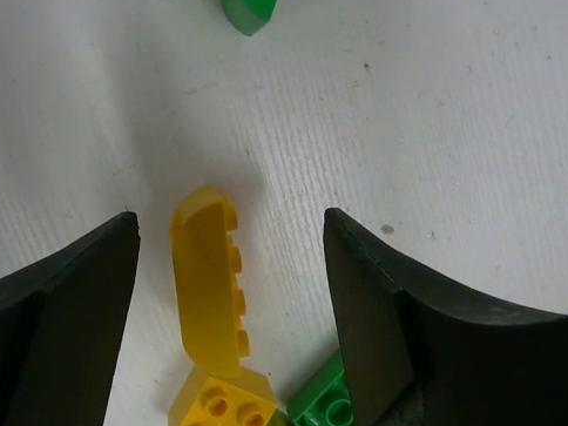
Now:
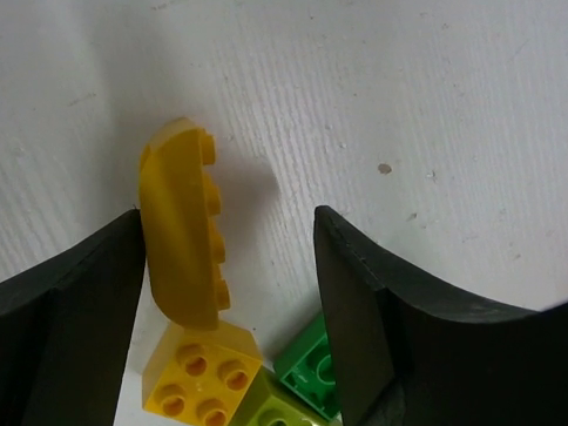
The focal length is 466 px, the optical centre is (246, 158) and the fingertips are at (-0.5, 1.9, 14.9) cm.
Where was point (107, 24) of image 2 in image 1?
[147, 106]
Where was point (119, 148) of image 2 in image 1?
[154, 212]
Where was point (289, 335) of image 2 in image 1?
[301, 380]
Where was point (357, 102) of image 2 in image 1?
[362, 171]
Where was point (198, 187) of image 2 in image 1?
[223, 246]
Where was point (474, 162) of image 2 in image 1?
[470, 223]
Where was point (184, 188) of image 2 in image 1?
[210, 246]
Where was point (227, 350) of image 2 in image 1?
[245, 393]
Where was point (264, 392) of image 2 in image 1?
out of view
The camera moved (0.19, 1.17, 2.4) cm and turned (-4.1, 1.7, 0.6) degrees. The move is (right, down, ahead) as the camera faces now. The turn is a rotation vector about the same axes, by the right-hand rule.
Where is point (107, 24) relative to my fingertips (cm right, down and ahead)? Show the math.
Same point in image 1: (147, 106)
Lens distortion: small
Without the rotation = (147, 106) rotated by (4.1, -1.7, -0.6) degrees = (131, 73)
Shift in y = 73 - 24 = 49 px
Pixels from centre = 73 - 158 = -85 px
Depth = (focal length · move down - pixels from centre · move ahead) / shift = (466 · 1.17 - (-85) · 2.4) / 49 = (545.22 - (-204)) / 49 = 749.22 / 49 = 15.3 cm
Right of the camera = (x - centre x) · depth / focal length = (107 - 246) · 15.3 / 466 = -4.6 cm
Down from the camera = (y - centre y) · depth / focal length = (24 - 158) · 15.3 / 466 = -4.4 cm
Offset = (right, down, depth) - fingertips = (-4.6, -4.4, 15.3) - (-0.5, 1.9, 14.9) = (-4.1, -6.3, 0.4) cm
Between the fingers? no
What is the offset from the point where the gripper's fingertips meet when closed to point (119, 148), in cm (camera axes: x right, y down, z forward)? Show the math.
Same point in image 1: (154, 212)
Lens distortion: small
Without the rotation = (154, 212) rotated by (4.1, -1.7, -0.6) degrees = (141, 180)
Shift in y = 180 - 148 = 32 px
Pixels from centre = 180 - 158 = 22 px
Depth = (focal length · move down - pixels from centre · move ahead) / shift = (466 · 1.17 - 22 · 2.4) / 32 = (545.22 - 52.8) / 32 = 492.42 / 32 = 15.4 cm
Right of the camera = (x - centre x) · depth / focal length = (119 - 246) · 15.4 / 466 = -4.2 cm
Down from the camera = (y - centre y) · depth / focal length = (148 - 158) · 15.4 / 466 = -0.3 cm
Offset = (right, down, depth) - fingertips = (-4.2, -0.3, 15.4) - (-0.5, 1.9, 14.9) = (-3.7, -2.2, 0.5) cm
Between the fingers? no
